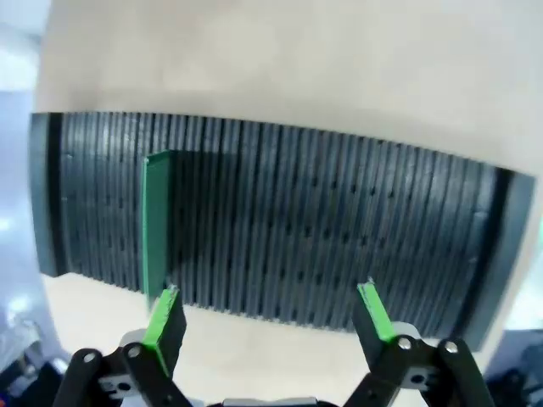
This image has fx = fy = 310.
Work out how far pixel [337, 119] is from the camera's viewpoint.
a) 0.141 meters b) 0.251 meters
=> b) 0.251 meters
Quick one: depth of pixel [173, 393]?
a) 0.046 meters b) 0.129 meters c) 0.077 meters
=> c) 0.077 meters
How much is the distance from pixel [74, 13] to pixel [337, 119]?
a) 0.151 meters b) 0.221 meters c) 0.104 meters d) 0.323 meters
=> d) 0.323 meters
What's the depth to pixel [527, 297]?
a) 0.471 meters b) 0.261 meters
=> b) 0.261 meters
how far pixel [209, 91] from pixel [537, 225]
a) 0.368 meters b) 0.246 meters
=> a) 0.368 meters
